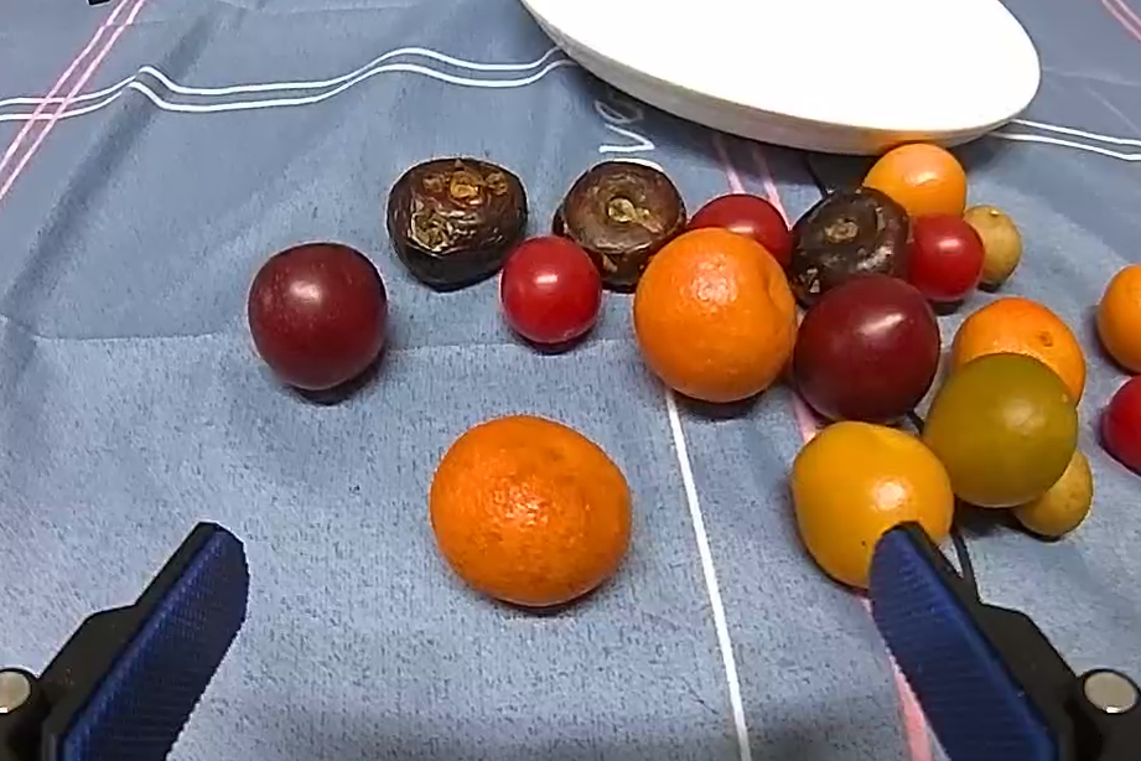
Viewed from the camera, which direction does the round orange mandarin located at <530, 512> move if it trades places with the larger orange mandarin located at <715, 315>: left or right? Right.
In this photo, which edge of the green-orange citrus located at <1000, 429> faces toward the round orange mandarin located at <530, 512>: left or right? Left.
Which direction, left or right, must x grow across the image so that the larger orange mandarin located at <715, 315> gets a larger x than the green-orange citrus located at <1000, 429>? Left.
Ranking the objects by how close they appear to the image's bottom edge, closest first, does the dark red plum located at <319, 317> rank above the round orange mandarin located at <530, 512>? No.
